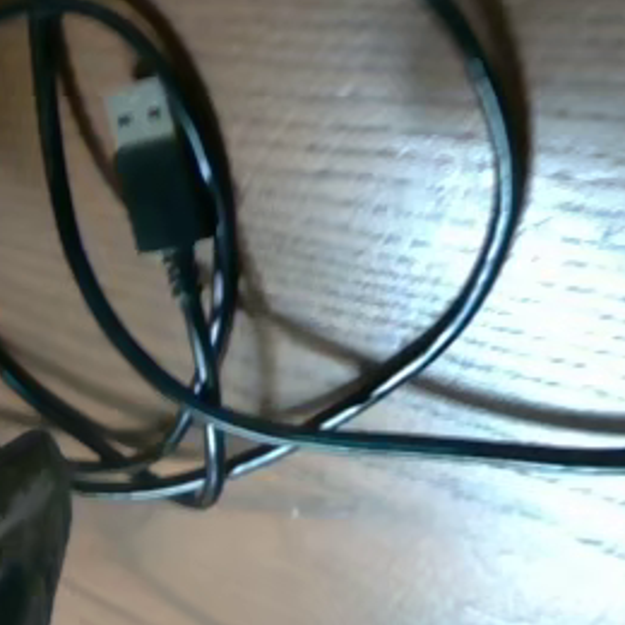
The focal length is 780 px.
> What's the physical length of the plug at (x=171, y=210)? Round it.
about 0.03 m
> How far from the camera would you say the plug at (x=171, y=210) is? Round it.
about 0.16 m
